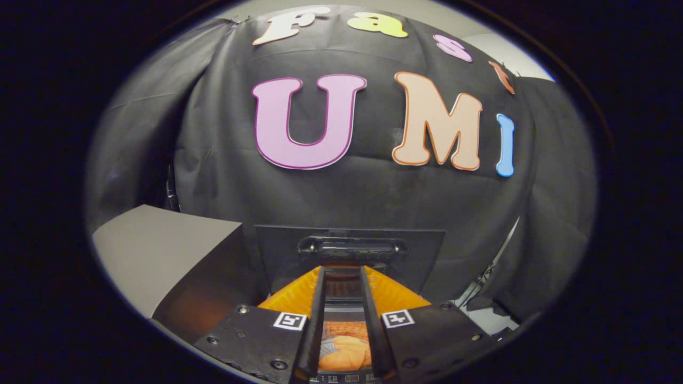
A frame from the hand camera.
Find the real distance, not the image one, between the spot at pixel 261,216 and the upright lid located at 349,250. (in inches) -> 13.5
At what distance from the camera does the upright lid located at 349,250 appear? (in inches) -> 12.0
Which of the spot at pixel 365,119 and the spot at pixel 261,216 is at the front, depth-wise? -> spot at pixel 365,119
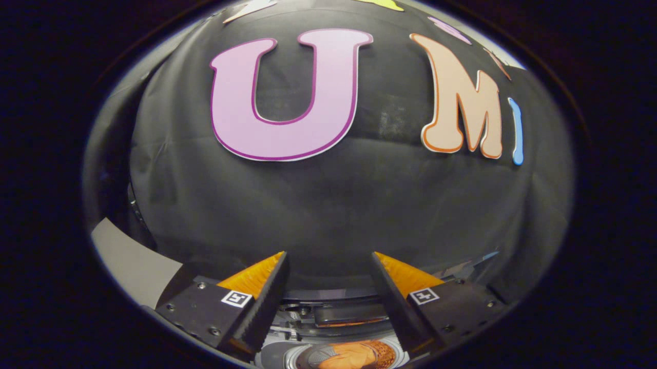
Find the real distance, not the image one, between the spot at pixel 409,273 and the spot at pixel 253,289. (in inches) -> 4.2
At what distance from the camera does the spot at pixel 205,160 appear? (in inches) -> 10.8
Which of the spot at pixel 253,289 and the spot at pixel 208,97 is at the front, depth-wise? -> spot at pixel 253,289
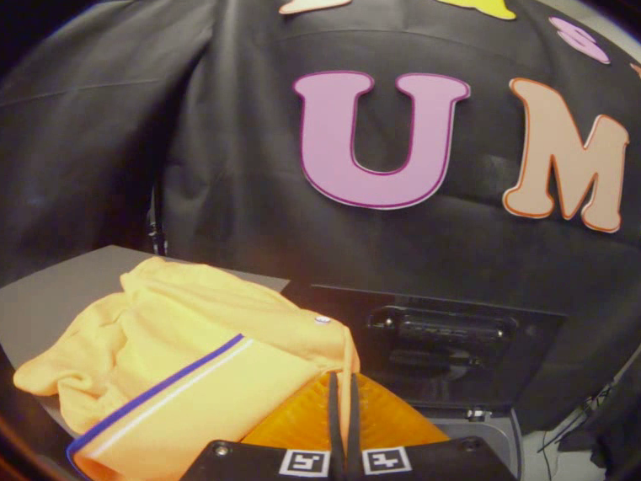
Find the real distance, not the image one, between the spot at pixel 493,237 and the spot at pixel 495,270. (in inches) -> 3.1
At what distance from the camera does the spot at pixel 493,237 appear? (in inches) -> 17.4
Which of the spot at pixel 495,270 and the spot at pixel 209,130 is at the front, depth-wise? -> spot at pixel 495,270
